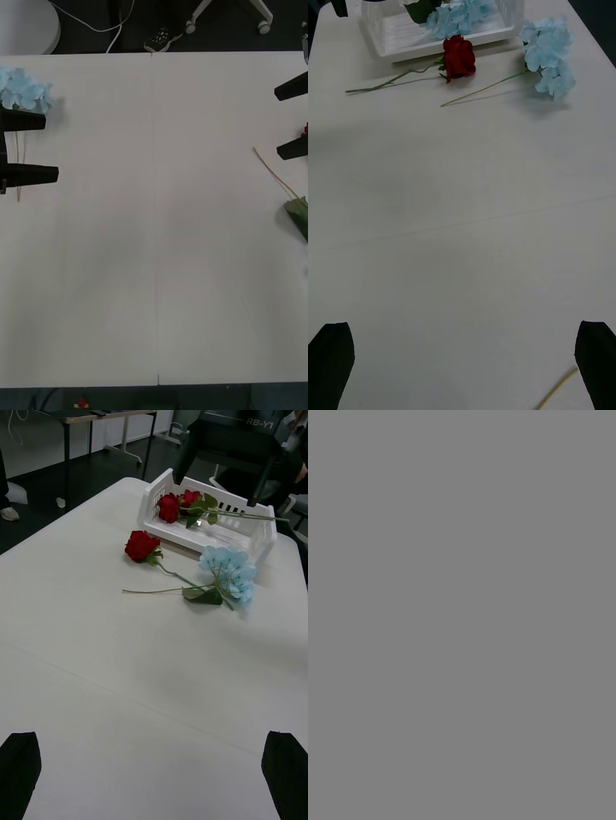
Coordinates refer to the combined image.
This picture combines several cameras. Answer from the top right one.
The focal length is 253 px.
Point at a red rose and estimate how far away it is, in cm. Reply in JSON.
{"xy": [459, 55], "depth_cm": 53.4}
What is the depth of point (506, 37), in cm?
59.1
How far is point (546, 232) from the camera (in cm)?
39.0
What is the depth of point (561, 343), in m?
0.321
